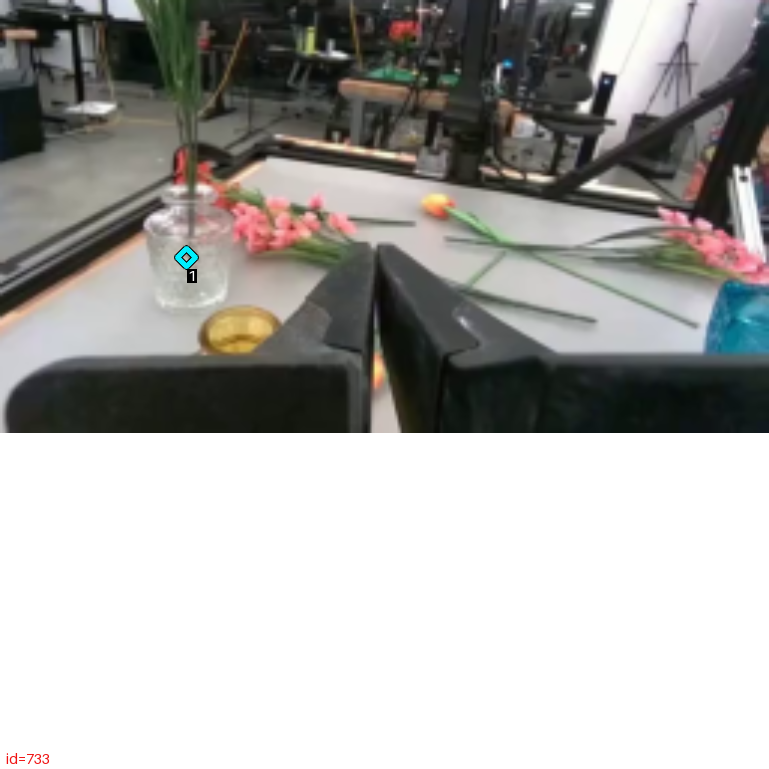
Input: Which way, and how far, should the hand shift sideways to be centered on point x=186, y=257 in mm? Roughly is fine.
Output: 128 mm left
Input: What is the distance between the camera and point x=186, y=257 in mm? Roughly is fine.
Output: approx. 358 mm
